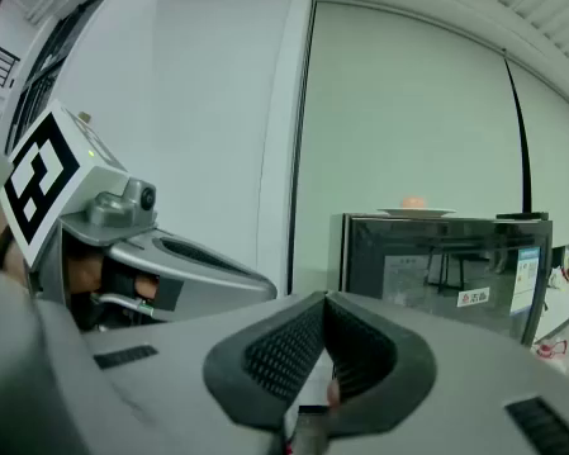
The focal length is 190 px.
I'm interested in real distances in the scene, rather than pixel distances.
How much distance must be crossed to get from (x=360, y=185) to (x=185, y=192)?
809 millimetres

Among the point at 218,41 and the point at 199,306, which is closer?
the point at 199,306

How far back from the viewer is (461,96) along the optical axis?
0.715 metres

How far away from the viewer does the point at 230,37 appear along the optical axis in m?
0.713

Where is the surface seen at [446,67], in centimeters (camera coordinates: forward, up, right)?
(69.7, 104.6, 104.8)

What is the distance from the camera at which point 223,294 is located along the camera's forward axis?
0.360ft

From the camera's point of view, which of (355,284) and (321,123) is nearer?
(355,284)

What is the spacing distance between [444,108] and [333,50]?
2.551 feet

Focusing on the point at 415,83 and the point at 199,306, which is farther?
the point at 415,83

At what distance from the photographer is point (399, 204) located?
0.864 metres

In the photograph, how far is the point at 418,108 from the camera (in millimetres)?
777

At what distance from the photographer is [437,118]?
30.24 inches

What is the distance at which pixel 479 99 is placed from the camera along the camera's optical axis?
2.262 feet

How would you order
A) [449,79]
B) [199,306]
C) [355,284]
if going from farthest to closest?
1. [449,79]
2. [355,284]
3. [199,306]

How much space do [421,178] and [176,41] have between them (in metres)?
1.614

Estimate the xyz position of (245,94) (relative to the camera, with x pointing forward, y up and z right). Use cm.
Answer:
(73.3, 57.8, -20.0)

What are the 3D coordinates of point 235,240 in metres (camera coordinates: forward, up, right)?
(0.792, -0.053, -0.200)

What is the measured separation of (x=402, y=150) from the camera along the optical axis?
82.5 cm

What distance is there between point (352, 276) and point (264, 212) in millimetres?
544

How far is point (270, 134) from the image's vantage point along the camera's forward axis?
2.323 ft

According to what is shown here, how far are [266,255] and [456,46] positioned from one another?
193.4cm

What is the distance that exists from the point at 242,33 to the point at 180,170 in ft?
2.546

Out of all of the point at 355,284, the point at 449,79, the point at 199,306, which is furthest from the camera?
the point at 449,79
